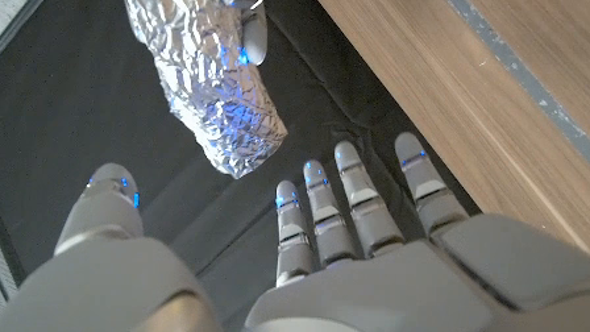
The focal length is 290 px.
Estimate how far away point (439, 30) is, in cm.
30.7
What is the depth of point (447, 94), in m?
0.365
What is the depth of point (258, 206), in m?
0.550
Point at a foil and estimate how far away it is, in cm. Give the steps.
Location: (187, 27)
Edges: (157, 67), (240, 27)
Apparent span = √((240 − 157)² + (67 − 27)²) = 92 px
Actual span ≈ 5.3 cm
Distance = focal length × actual span ÷ apparent span = 290 × 5.3 ÷ 92 = 16.7 cm
